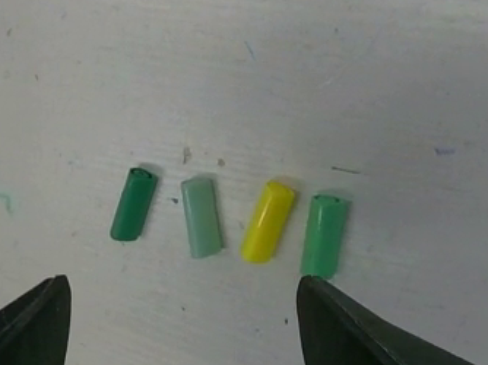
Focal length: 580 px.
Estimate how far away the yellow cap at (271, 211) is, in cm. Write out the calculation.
Real size ≈ 3.2 cm
Endpoints: (251, 261), (283, 184)
Size in the image = √((283 − 251)² + (261 − 184)²) = 83 px
Distance = focal length × real size / size in the image = 580 × 3.2 / 83 = 22.4 cm
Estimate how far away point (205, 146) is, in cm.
22.8
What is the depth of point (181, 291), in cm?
24.9
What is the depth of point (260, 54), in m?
0.21
